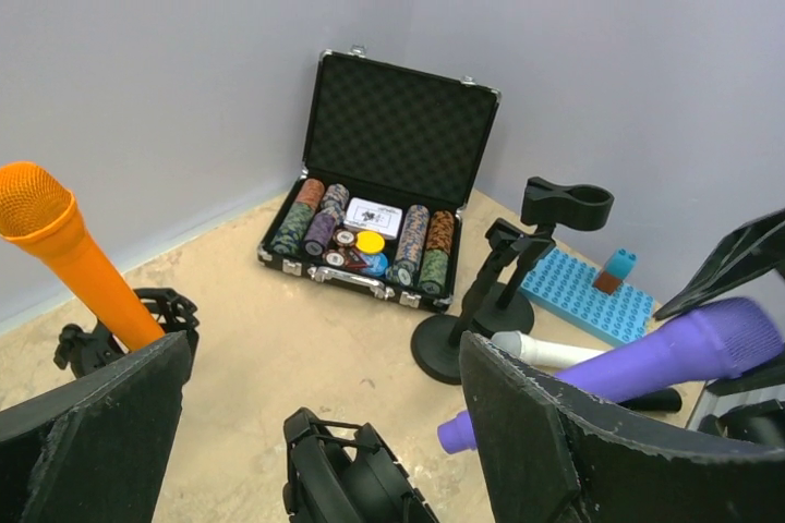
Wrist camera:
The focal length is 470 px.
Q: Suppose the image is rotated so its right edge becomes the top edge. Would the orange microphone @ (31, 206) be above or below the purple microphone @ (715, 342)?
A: Below
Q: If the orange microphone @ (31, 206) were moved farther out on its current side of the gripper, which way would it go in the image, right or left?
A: Left
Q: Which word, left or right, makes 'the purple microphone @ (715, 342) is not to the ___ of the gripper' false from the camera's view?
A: Right
